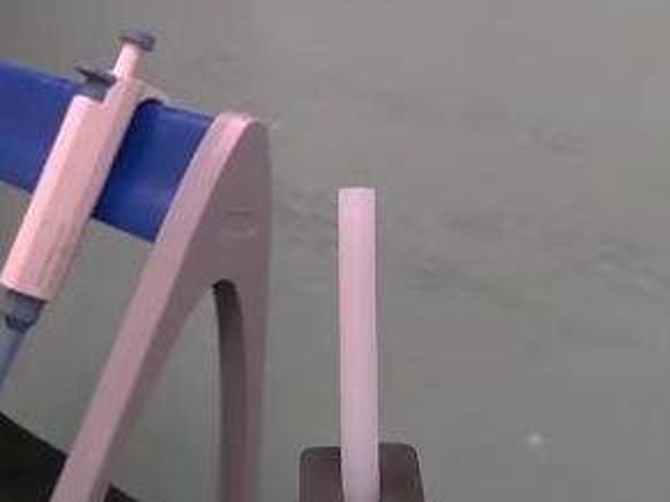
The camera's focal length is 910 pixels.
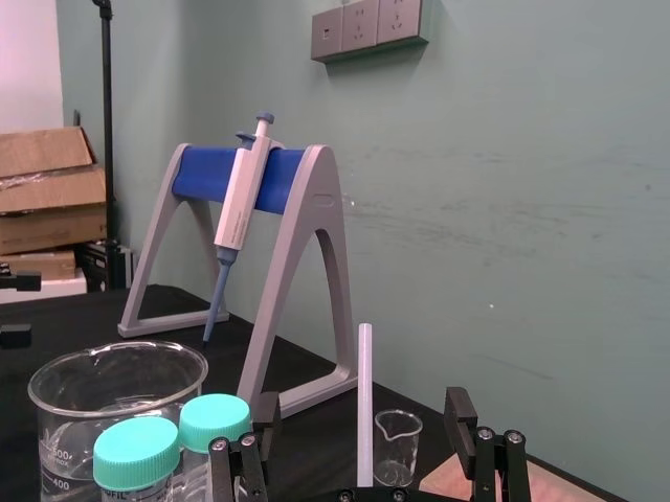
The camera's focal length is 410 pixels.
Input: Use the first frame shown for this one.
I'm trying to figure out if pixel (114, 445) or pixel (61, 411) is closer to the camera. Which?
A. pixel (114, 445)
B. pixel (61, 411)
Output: A.
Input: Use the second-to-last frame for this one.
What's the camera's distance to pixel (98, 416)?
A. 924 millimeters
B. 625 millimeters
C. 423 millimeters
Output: C.
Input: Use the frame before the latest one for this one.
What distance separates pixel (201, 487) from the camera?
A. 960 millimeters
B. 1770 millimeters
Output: A.
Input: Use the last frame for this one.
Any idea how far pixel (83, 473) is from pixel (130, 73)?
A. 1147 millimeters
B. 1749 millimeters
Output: B.
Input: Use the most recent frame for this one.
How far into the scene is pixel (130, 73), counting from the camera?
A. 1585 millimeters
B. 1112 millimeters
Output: A.
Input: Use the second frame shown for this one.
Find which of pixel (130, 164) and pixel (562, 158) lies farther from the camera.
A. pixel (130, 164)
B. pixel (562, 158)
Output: A.
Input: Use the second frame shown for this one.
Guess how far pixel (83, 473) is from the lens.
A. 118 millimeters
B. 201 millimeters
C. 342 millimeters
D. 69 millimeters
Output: B.
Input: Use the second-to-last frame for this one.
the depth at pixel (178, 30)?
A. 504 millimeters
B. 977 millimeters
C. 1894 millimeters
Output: B.
